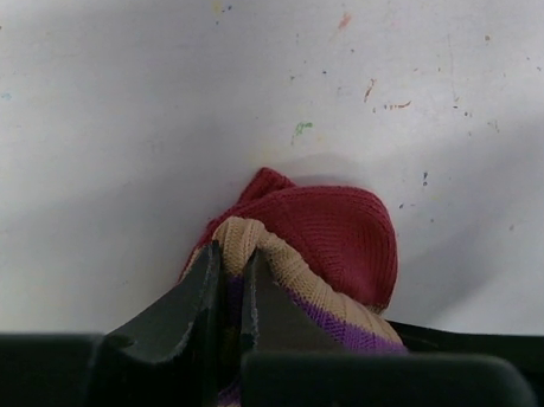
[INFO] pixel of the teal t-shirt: can't see any teal t-shirt
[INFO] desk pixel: (116, 59)
